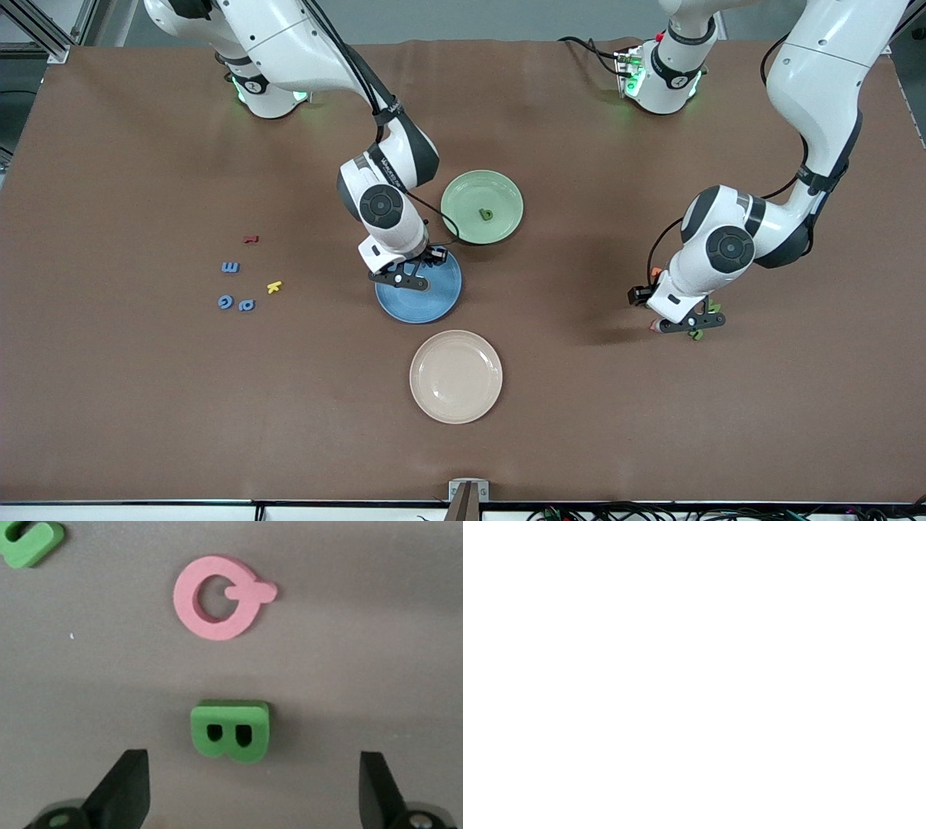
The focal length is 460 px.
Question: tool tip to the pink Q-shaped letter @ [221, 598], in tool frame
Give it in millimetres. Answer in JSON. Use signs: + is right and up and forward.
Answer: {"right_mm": -14, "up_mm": 65, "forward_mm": 25}

